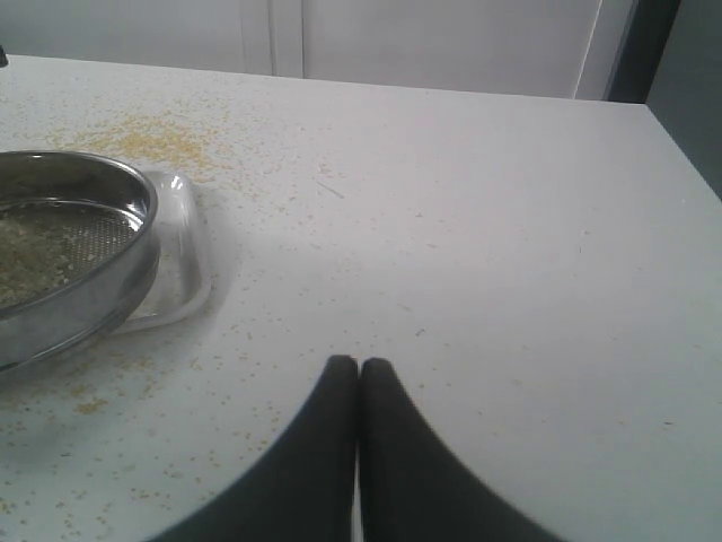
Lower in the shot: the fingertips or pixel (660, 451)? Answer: pixel (660, 451)
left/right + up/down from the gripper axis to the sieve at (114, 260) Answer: 13.4 centimeters left and 4.4 centimeters down
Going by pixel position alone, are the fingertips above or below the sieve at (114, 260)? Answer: below
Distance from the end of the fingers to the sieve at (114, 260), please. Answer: roughly 23.6 centimeters
